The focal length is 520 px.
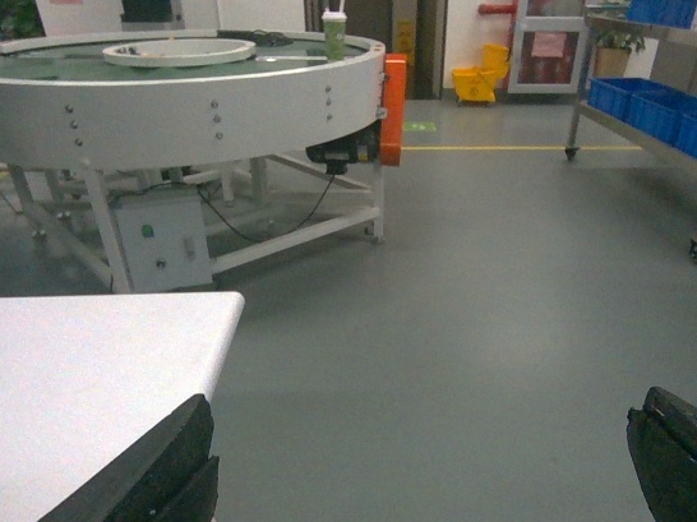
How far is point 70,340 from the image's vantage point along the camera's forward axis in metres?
0.559

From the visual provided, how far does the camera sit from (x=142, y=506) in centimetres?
7.9

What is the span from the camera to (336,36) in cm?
193.9

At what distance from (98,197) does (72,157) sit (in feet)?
0.417

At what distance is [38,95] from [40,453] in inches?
52.14

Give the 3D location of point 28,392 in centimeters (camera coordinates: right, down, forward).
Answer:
(-29.4, 12.2, 49.1)

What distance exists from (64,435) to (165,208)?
4.280 ft

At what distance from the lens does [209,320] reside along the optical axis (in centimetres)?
57.6

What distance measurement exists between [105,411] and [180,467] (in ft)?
1.410

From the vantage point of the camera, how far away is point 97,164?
152.7 cm

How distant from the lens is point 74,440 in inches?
17.11

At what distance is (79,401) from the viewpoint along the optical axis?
476mm

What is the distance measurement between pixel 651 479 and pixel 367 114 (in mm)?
1930

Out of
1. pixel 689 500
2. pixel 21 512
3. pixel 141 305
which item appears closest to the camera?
pixel 689 500

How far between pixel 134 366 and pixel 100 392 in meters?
0.040

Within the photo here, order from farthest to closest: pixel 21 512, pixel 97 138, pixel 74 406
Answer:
pixel 97 138, pixel 74 406, pixel 21 512

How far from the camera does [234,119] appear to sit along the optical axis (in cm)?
155.1

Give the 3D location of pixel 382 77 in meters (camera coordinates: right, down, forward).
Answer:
(0.134, -0.710, 2.029)

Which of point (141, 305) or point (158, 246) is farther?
point (158, 246)

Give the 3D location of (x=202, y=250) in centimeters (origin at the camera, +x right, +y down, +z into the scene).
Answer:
(-48.4, -3.2, 176.6)

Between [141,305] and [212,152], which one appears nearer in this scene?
[141,305]

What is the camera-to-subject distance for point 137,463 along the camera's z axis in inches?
3.18
